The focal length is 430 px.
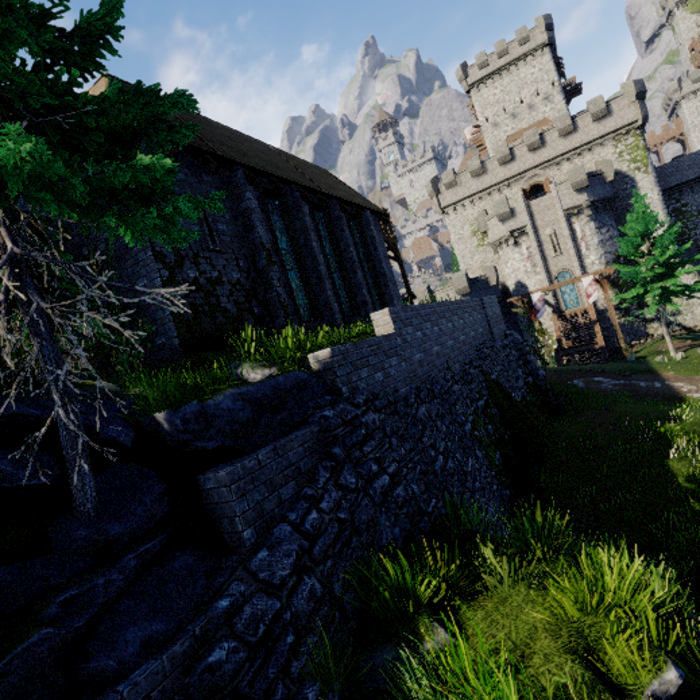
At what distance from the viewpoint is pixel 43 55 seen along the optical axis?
207 inches

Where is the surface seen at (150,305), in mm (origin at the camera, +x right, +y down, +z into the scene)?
(-5018, -1112, 10986)

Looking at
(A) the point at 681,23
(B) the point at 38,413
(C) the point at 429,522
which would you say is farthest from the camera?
(A) the point at 681,23

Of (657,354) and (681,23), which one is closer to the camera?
(657,354)

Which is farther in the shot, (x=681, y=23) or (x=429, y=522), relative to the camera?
(x=681, y=23)

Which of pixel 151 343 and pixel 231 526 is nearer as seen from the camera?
pixel 231 526

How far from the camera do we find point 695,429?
15123mm

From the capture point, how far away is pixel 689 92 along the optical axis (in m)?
70.3

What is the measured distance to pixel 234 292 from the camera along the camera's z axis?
12.7m

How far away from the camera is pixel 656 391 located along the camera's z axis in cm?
2170

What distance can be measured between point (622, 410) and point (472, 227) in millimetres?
34359

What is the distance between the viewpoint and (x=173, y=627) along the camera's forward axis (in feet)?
13.9

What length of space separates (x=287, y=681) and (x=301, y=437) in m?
2.90

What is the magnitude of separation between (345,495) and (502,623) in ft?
8.46

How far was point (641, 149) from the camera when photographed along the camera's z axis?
40.3m

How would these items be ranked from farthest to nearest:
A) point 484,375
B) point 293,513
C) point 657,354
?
point 657,354, point 484,375, point 293,513

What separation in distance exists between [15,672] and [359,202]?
2075cm

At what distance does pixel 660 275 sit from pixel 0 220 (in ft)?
113

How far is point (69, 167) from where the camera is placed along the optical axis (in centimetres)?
494

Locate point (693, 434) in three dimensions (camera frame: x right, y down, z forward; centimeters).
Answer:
(1193, 295, 1468)

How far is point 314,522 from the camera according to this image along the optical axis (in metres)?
5.74

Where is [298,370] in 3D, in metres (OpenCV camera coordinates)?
(-0.84, 0.34, 7.14)

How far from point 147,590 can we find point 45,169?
4.03m
